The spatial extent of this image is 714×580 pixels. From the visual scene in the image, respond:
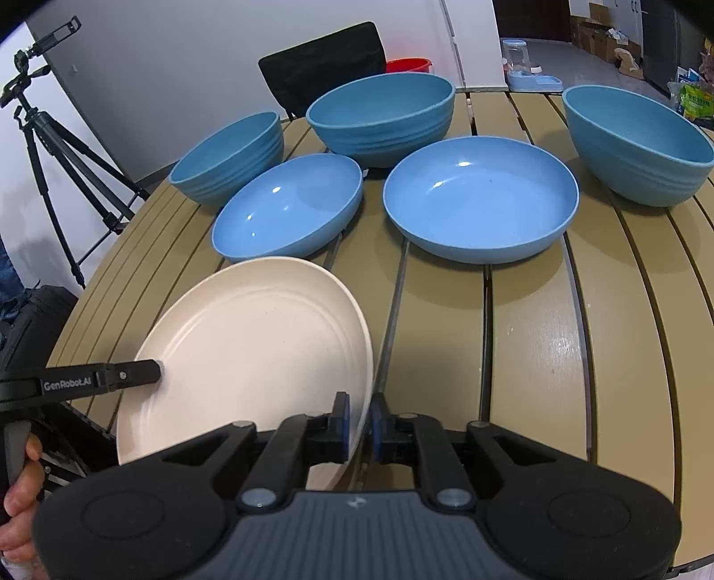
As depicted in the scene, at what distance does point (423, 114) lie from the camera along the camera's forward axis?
0.730ft

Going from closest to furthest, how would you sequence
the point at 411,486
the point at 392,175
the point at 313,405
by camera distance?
1. the point at 411,486
2. the point at 313,405
3. the point at 392,175

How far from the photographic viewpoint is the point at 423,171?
24.8 centimetres

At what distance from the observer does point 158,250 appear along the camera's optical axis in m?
0.369

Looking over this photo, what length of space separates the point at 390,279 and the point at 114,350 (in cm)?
29.4

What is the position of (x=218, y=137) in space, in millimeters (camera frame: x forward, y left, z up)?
(360, 184, 245)

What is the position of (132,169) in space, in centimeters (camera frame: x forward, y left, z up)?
(214.9, 194.9, 132.4)

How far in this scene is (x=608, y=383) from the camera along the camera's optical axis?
14.0cm

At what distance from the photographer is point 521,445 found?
7.2 cm

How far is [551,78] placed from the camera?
1134mm

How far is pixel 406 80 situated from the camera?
290mm

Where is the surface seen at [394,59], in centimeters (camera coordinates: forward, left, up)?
(125.5, -17.8, 130.5)

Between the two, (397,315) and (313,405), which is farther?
(397,315)

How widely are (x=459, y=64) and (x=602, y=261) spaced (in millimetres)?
1619

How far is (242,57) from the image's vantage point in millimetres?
1324

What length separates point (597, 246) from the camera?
0.608ft

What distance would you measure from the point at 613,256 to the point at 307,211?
0.844ft

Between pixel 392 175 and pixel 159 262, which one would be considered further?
pixel 159 262

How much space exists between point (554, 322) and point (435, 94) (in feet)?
0.854

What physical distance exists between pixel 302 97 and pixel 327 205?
2.503 ft

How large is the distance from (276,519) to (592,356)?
177mm

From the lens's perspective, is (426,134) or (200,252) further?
(200,252)

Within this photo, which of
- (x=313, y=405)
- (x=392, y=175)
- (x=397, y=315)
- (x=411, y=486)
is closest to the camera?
(x=411, y=486)
